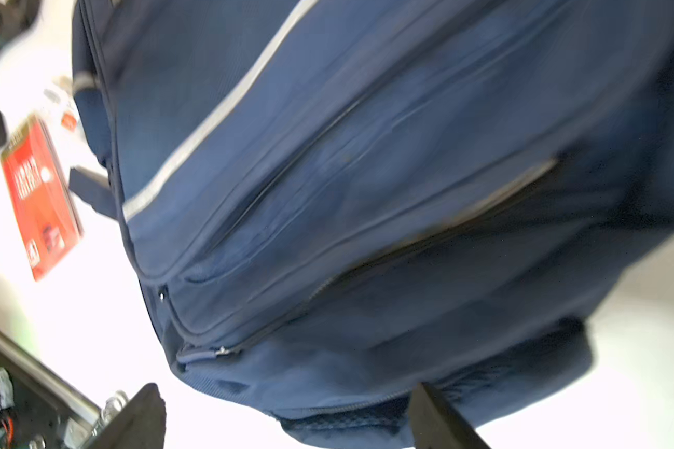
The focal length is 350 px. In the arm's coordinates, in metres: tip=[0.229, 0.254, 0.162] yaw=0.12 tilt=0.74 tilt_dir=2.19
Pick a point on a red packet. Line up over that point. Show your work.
Red packet: pixel (38, 191)
Where the gripper would land: (373, 320)
Gap right in the picture ≈ -0.353 m
Gap up in the picture ≈ 0.109 m
Picture right, in the arm's axes = (cos(yaw), sin(yaw)) = (cos(0.12), sin(0.12)) = (0.993, 0.120)
Picture up, in the arm's axes = (-sin(yaw), cos(yaw)) = (-0.120, 0.993)
Move = gap right * picture right + gap up * picture up = -0.353 * (0.993, 0.120) + 0.109 * (-0.120, 0.993) = (-0.364, 0.066) m
New position = tip + move = (0.229, 0.254) + (-0.364, 0.066) = (-0.135, 0.320) m
Length of the move = sqrt((-0.364)^2 + 0.066^2) = 0.370 m
Lined up before the move (within 0.02 m)? 0.370 >= 0.02, so no
